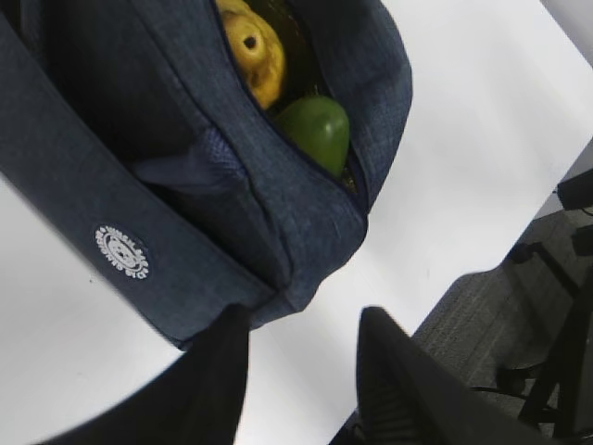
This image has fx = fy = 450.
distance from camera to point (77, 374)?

27.2 centimeters

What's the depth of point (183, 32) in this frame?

14.7 centimeters

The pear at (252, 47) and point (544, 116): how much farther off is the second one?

30.0 centimeters

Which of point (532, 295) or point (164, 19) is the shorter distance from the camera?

point (164, 19)

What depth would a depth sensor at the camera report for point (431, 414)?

7.1 centimeters

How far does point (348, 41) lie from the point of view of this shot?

21.6 centimeters

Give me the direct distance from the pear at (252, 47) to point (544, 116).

42.2 centimeters

